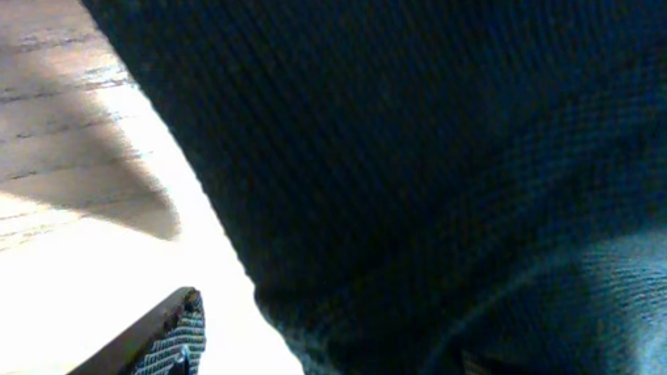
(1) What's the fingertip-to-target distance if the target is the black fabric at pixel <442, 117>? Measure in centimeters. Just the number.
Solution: 5.2
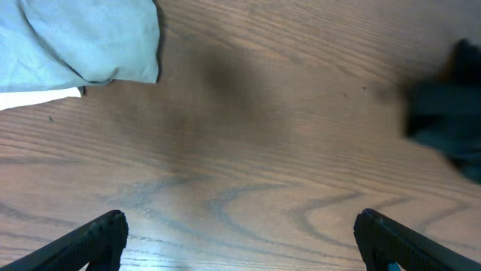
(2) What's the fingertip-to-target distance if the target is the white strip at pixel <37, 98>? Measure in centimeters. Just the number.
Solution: 29.7
